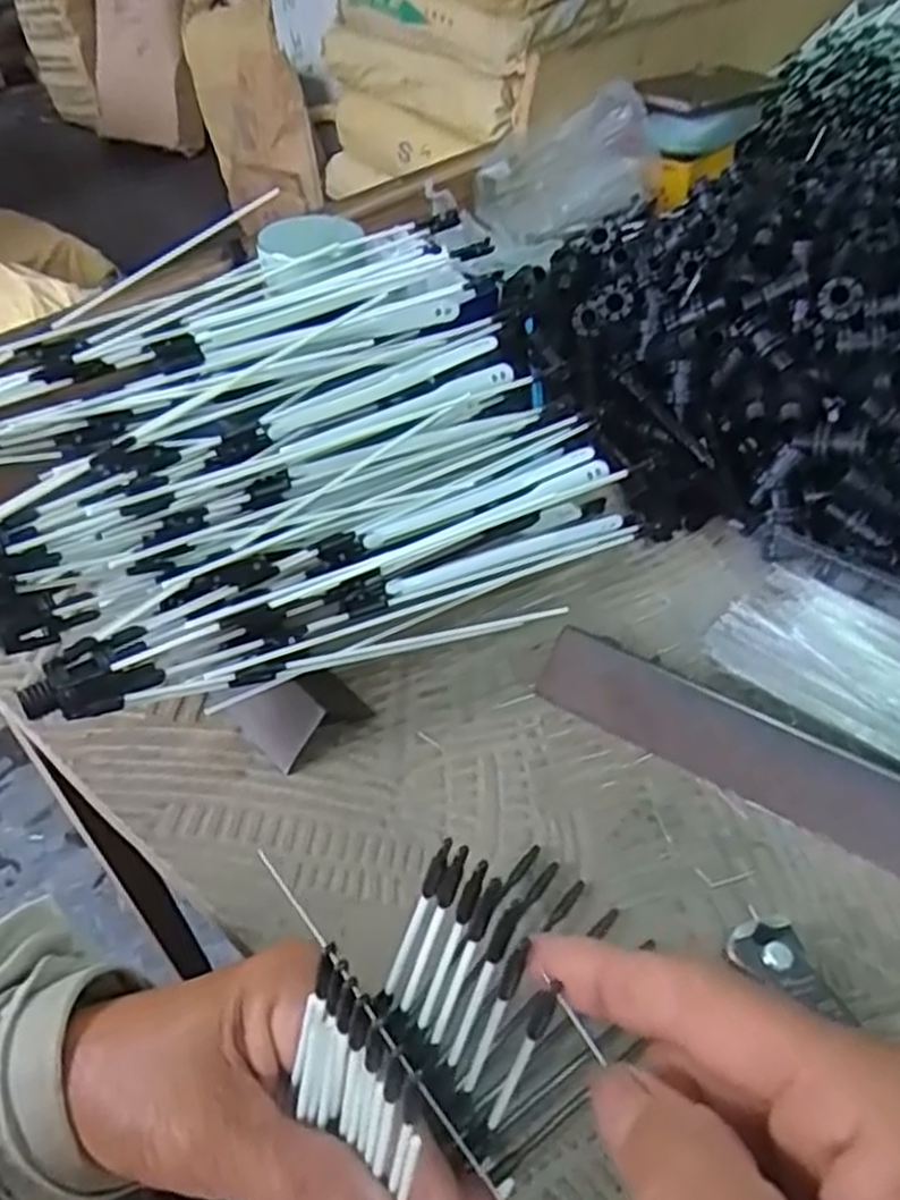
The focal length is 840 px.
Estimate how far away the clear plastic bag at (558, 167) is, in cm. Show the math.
Endpoints: (436, 241), (645, 117)
Real span ~ 19.0 cm
Apparent span = sqrt((645 - 436)**2 + (241 - 117)**2) = 243 px
Distance = focal length * real span / apparent span = 840 * 19.0 / 243 = 65.7 cm
